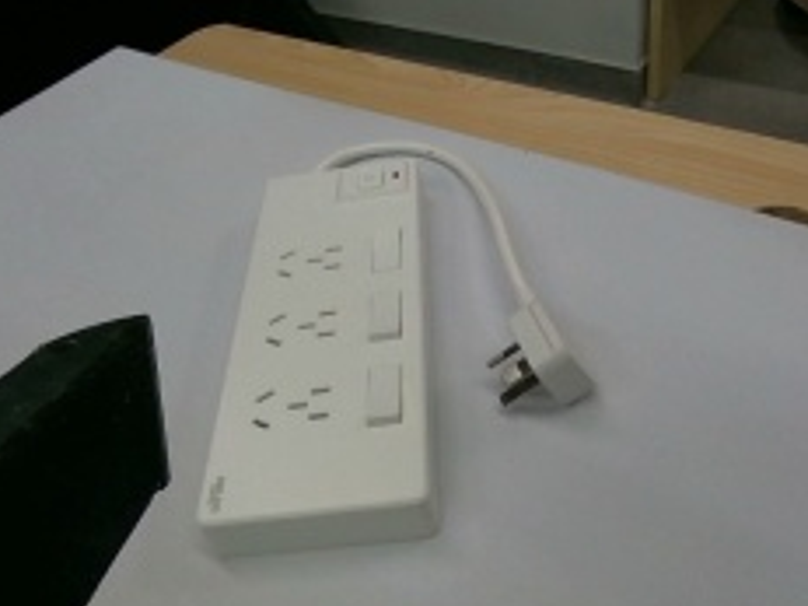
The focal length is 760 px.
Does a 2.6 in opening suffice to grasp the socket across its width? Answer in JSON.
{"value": false}
